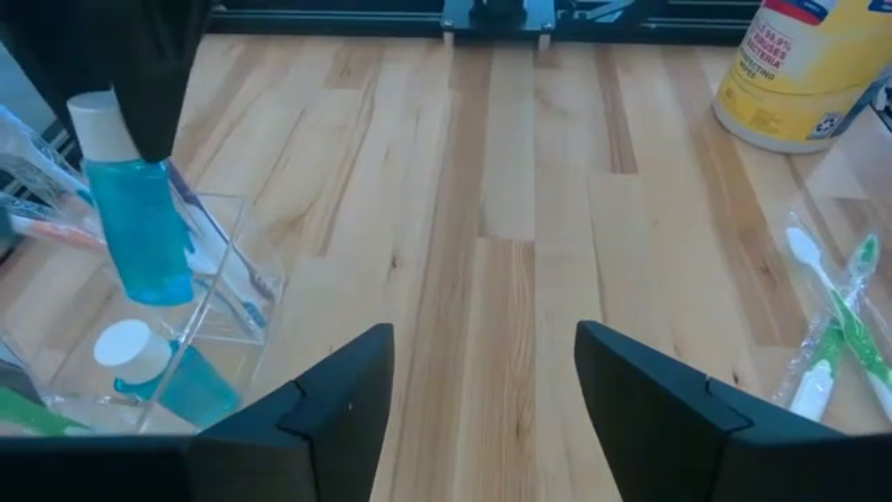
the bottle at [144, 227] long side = 4 inches
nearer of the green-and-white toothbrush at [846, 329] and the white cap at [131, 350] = the white cap
